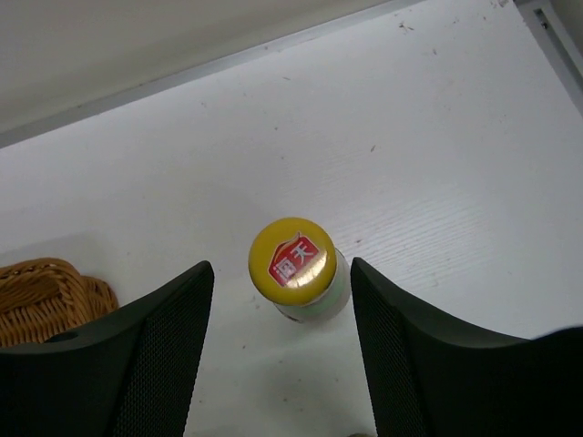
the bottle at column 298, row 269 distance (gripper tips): 0.019 metres
